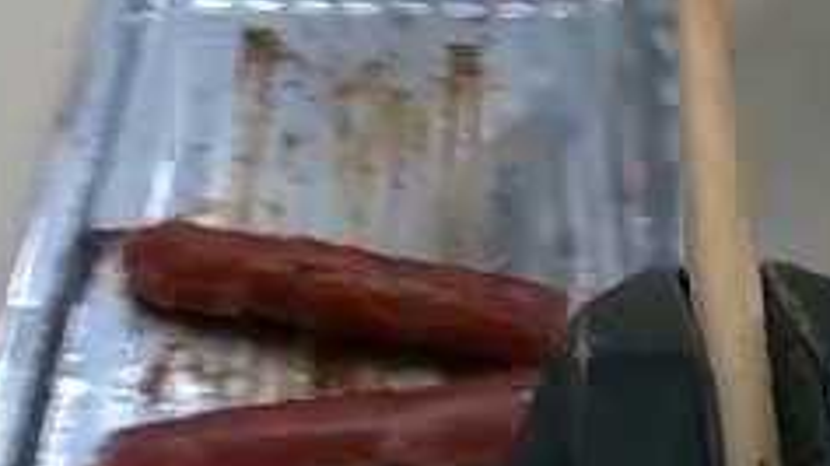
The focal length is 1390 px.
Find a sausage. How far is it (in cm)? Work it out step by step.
Pixel: (183, 268)
Edge pixels: (337, 334), (351, 248)
Size in pixels = sqrt((351 - 337)**2 + (334 - 248)**2) = 87 px
Actual size ~ 1.8 cm
Depth = focal length * actual size / size in pixels = 1390 * 1.8 / 87 = 28.8 cm
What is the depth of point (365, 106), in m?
0.342
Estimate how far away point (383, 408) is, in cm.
24.7
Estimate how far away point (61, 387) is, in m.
0.275
